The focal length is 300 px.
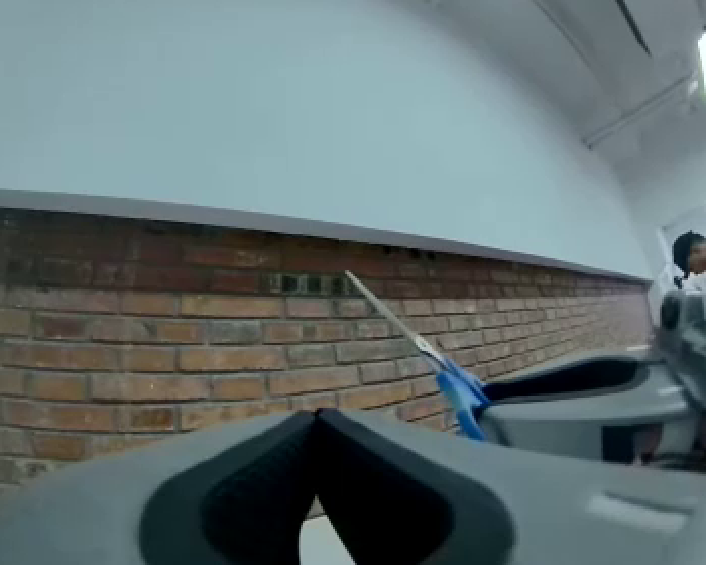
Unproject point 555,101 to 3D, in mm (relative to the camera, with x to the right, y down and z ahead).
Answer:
(1995, -1688, 2418)

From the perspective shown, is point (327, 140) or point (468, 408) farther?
point (327, 140)

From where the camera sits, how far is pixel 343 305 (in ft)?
2.610

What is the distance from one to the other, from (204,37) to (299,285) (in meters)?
0.697

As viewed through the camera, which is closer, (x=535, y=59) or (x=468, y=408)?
(x=468, y=408)

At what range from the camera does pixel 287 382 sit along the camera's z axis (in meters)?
0.667

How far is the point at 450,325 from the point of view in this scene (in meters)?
1.000

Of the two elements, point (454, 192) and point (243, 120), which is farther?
point (454, 192)

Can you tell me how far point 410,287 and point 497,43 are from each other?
7.190ft

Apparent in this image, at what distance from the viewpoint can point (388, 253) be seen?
3.026 ft

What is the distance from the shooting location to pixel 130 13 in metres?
0.478

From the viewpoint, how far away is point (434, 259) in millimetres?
1032

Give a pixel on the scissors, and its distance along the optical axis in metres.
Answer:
(450, 382), 0.152 metres

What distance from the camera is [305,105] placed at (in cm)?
70.2

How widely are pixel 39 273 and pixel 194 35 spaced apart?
0.678 metres

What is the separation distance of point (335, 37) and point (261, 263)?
82.3 centimetres

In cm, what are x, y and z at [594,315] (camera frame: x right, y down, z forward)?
(166.3, 24.3, 185.4)

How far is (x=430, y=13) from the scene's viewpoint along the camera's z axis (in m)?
1.421
